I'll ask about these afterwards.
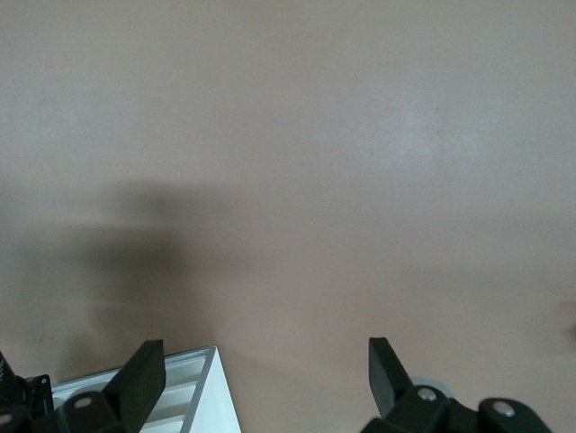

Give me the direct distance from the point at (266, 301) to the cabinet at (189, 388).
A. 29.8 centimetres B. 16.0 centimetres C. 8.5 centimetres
B
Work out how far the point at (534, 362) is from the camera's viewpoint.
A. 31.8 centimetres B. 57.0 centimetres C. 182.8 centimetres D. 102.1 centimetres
B
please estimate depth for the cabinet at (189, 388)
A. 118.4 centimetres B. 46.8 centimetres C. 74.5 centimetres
B
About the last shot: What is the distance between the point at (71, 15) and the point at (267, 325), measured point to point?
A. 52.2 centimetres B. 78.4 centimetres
A
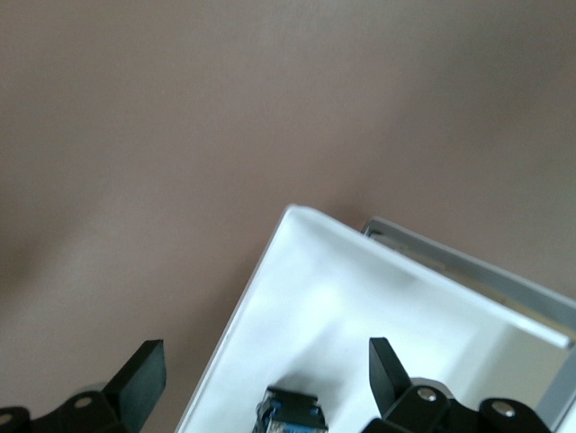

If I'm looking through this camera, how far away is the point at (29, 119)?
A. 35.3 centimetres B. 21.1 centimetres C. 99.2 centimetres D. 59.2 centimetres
A
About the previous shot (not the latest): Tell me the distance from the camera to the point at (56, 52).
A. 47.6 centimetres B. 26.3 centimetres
A
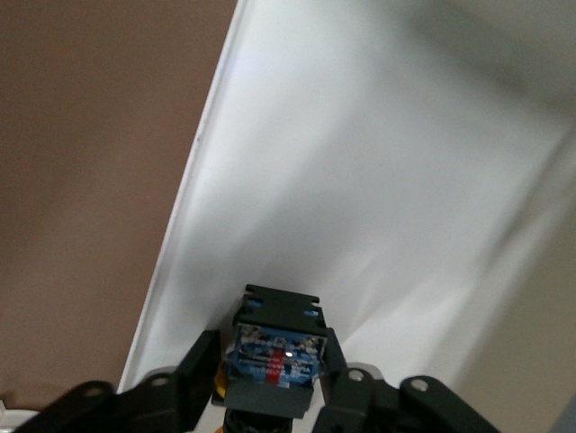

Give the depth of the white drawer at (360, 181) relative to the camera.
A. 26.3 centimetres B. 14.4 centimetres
B
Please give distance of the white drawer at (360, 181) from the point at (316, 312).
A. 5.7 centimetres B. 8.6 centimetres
A
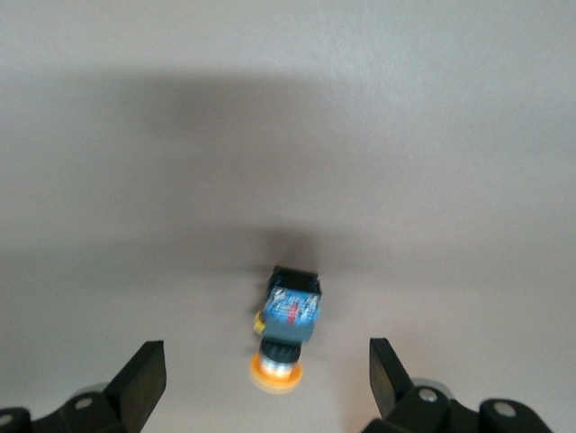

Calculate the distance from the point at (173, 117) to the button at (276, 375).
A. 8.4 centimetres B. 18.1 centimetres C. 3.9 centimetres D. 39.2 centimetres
B
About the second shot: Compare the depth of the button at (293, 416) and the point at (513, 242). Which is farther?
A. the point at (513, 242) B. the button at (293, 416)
A
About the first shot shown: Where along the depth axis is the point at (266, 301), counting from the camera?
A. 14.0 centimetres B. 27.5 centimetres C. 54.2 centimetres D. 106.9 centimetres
C
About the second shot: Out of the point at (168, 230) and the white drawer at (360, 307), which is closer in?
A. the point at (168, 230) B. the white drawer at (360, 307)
B
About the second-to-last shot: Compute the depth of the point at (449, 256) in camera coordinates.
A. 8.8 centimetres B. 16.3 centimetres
B
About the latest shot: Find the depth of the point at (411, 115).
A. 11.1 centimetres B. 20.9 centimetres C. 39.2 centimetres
B
